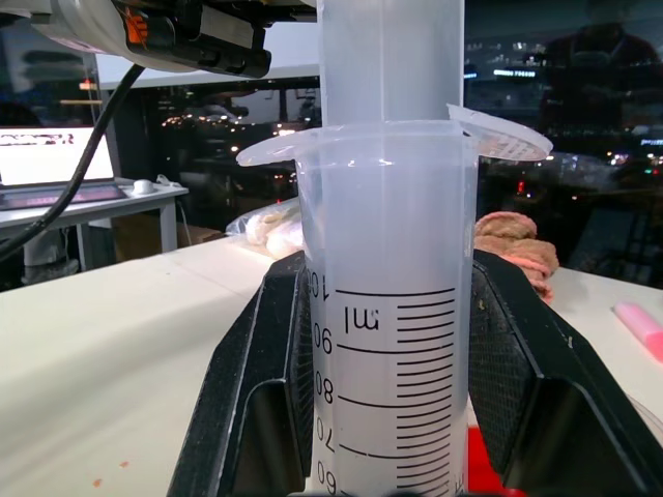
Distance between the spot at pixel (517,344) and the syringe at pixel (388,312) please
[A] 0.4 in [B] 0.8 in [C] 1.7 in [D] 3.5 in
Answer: B
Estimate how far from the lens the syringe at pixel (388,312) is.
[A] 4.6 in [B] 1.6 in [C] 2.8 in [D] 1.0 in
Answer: C
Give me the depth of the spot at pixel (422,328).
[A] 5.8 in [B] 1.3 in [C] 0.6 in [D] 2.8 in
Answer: D
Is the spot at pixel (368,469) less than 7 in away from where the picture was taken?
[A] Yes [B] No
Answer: A
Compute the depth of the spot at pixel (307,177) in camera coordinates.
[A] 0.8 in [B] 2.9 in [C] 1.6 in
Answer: B
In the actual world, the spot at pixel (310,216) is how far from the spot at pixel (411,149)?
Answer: 0.8 in
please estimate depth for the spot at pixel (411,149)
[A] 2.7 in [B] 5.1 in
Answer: A
